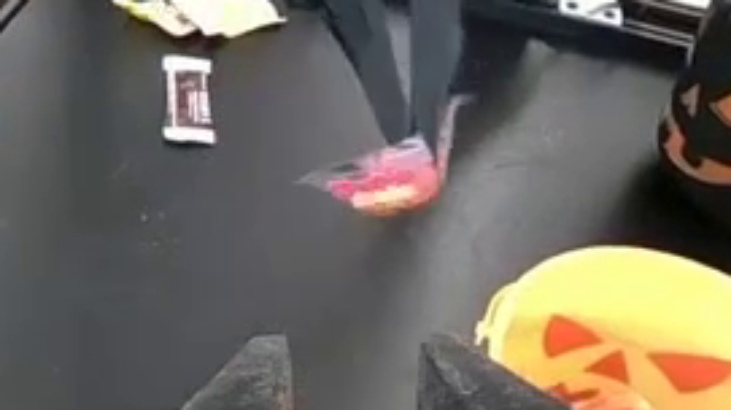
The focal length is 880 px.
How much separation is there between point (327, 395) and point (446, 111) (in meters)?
0.217

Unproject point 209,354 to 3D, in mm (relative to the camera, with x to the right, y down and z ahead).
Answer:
(-80, 76, 436)

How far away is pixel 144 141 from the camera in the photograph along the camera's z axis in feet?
1.768

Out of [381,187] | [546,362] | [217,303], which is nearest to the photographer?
[381,187]

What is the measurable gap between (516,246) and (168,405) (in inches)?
9.31

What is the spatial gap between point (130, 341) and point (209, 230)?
90mm

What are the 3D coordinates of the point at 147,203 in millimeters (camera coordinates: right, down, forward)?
(-128, -1, 501)

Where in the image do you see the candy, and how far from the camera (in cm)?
(381,176), 25.3 cm

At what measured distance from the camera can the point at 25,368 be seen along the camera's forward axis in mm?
407

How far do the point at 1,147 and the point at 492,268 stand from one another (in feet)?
0.991

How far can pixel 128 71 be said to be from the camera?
586 mm

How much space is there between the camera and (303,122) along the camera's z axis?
0.583m

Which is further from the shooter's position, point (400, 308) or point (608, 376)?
point (400, 308)

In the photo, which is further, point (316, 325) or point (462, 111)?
point (462, 111)

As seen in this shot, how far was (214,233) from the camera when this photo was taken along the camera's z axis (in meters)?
0.497

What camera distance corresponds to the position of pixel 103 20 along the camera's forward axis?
622 millimetres

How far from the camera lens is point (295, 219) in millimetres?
517

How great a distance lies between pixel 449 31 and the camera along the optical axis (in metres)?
0.259
